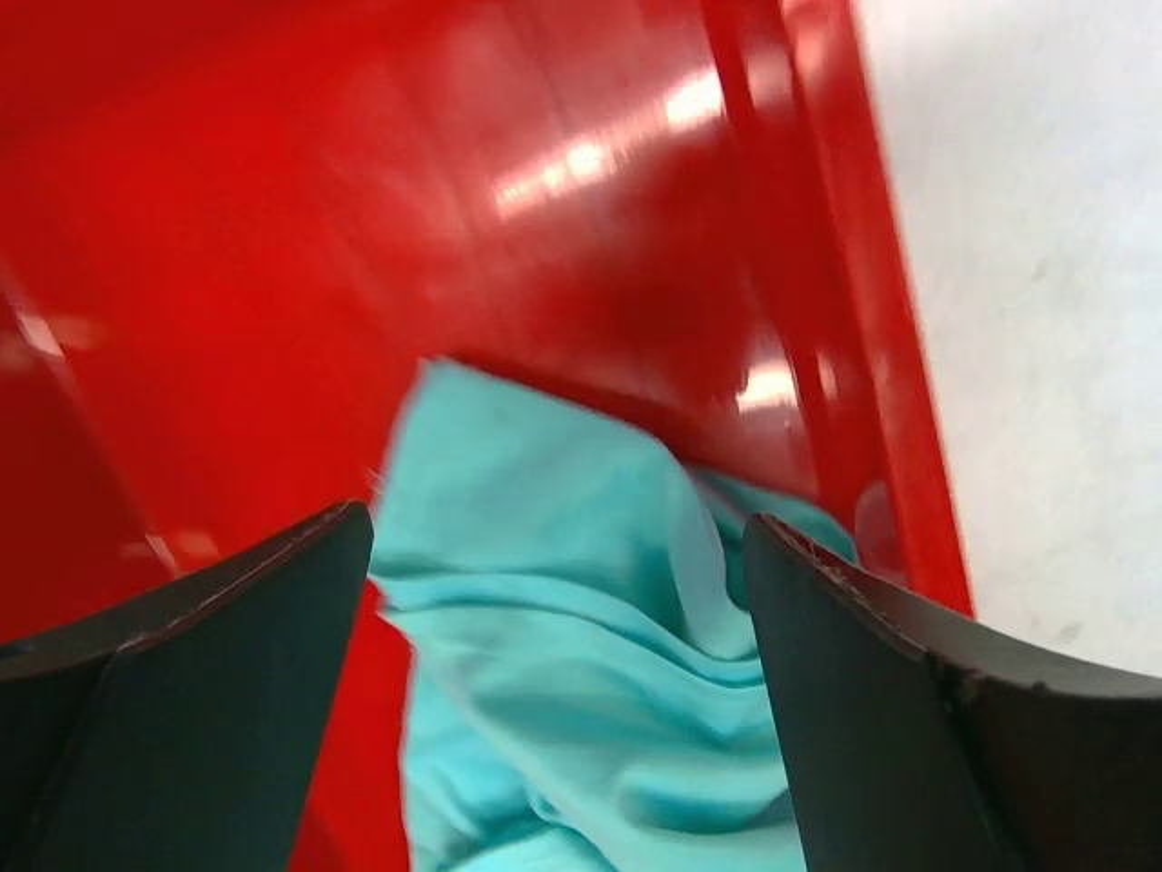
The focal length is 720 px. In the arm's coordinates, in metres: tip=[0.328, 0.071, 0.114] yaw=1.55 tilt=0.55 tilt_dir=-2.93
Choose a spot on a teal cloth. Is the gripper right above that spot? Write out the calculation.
Teal cloth: pixel (558, 571)
Where the gripper would land: (607, 400)
Gap right in the picture ≈ -0.013 m
Gap up in the picture ≈ -0.053 m
Picture right, in the arm's axes = (cos(yaw), sin(yaw)) = (cos(1.55), sin(1.55)) = (0.021, 1.000)
Picture up, in the arm's axes = (-sin(yaw), cos(yaw)) = (-1.000, 0.021)
Move = gap right × picture right + gap up × picture up = -0.013 × (0.021, 1.000) + (-0.053) × (-1.000, 0.021) = (0.053, -0.014) m
New position = tip + move = (0.328, 0.071) + (0.053, -0.014) = (0.381, 0.057) m
Length of the move = √(0.053² + (-0.014)²) = 0.055 m
Lined up (within 0.02 m)? 0.055 ≥ 0.02, so no
